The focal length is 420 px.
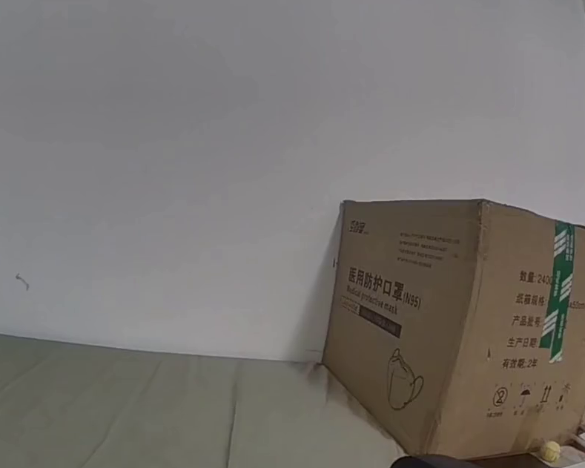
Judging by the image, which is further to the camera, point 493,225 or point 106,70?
point 106,70

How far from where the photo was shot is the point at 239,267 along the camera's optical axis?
3.995 ft

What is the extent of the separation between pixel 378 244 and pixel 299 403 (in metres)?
0.433

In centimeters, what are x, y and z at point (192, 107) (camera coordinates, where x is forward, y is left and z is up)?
(115.1, 26.8, 36.4)

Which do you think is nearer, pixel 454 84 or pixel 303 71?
pixel 303 71

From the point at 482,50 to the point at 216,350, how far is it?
143.2 cm

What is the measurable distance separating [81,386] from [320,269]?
772mm

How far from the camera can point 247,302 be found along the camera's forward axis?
123.1cm

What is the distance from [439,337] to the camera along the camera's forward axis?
797 millimetres

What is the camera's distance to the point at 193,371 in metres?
1.030

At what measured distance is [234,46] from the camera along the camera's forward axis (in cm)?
118.4

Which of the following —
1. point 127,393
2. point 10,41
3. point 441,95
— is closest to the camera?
point 127,393

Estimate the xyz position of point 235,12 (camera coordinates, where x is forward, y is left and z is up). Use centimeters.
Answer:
(118.1, 12.9, 67.2)

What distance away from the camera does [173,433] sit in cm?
68.4

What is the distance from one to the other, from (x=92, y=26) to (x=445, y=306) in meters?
1.153

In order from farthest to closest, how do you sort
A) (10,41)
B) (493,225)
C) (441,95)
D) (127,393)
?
(441,95), (10,41), (127,393), (493,225)

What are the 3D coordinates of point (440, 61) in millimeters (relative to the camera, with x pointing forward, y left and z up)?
(1397, -551, 585)

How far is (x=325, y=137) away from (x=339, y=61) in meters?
0.253

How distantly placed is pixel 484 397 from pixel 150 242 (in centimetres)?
91.5

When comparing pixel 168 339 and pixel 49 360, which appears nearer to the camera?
pixel 49 360

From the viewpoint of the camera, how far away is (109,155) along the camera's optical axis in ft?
3.544

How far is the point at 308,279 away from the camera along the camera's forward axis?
50.81 inches

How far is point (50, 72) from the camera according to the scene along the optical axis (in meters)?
1.010
